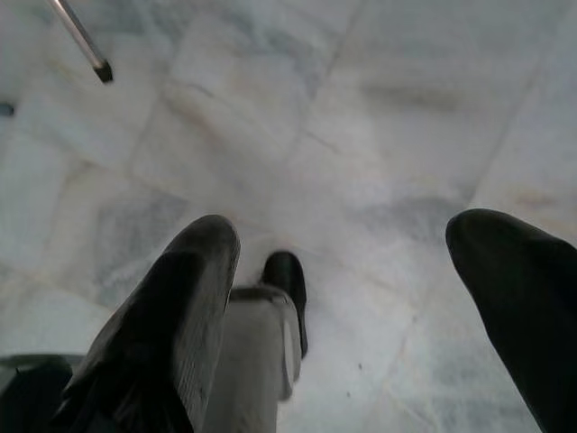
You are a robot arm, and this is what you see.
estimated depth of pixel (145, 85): 0.685 m
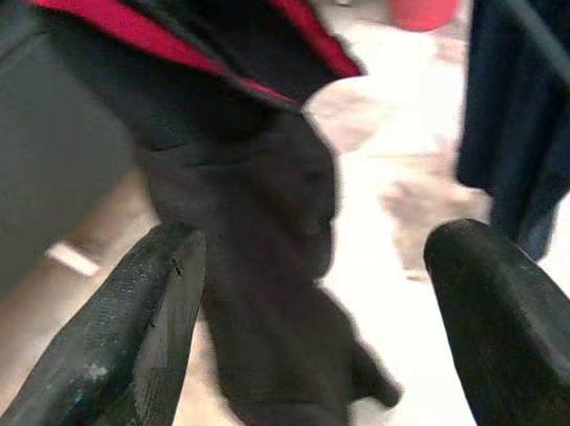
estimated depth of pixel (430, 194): 0.923 m
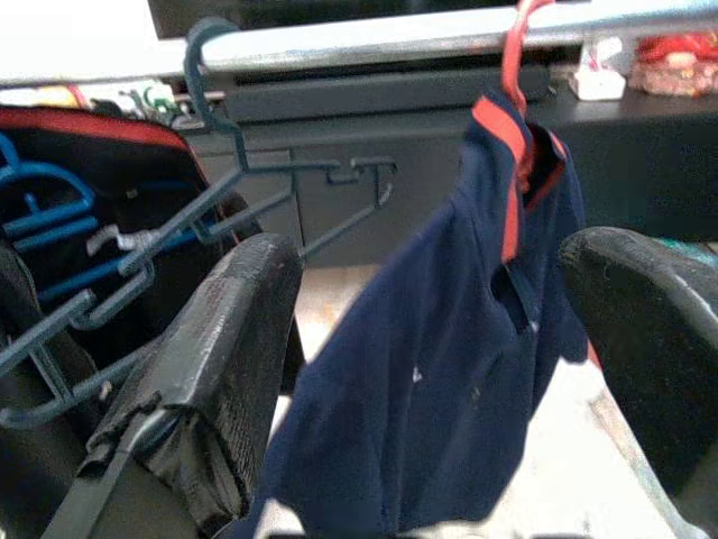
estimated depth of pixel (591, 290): 0.089 m
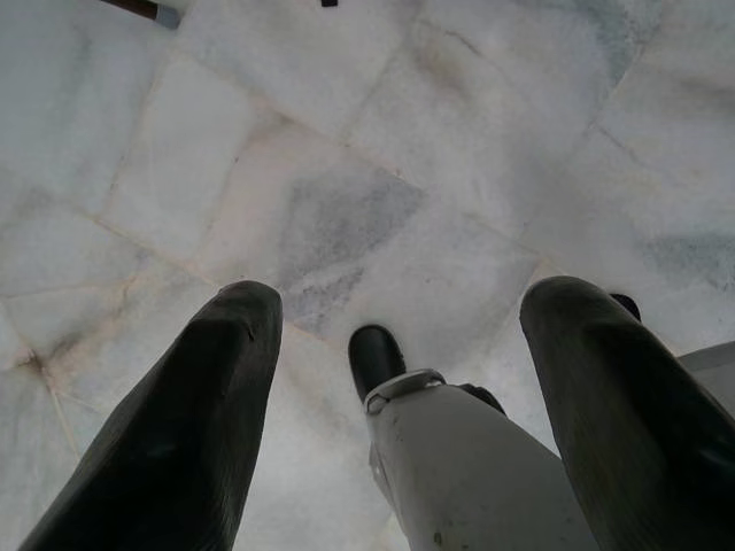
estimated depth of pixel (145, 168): 0.639 m
